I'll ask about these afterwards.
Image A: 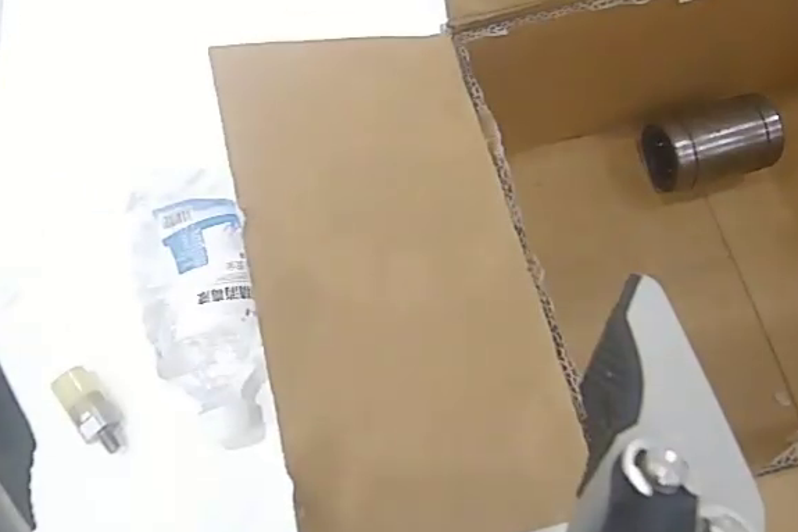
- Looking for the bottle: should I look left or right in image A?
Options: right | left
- left
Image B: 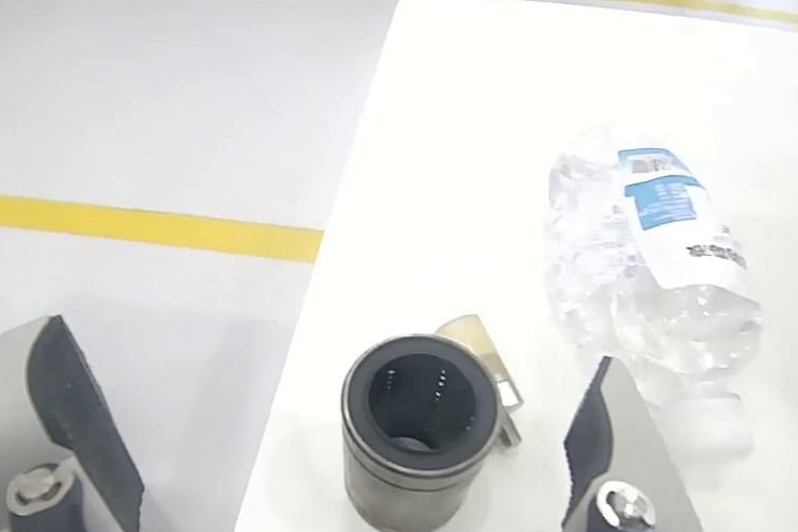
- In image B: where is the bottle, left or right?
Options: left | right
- right
